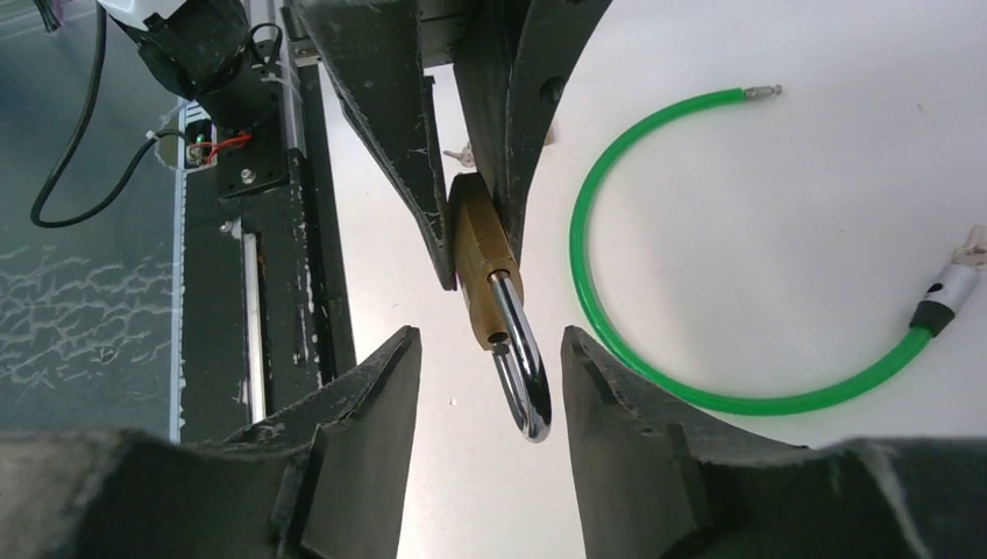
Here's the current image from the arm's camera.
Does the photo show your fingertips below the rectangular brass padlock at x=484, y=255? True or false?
True.
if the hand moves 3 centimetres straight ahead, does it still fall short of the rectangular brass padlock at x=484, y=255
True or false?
False.
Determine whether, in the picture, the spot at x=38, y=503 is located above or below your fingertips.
Below.
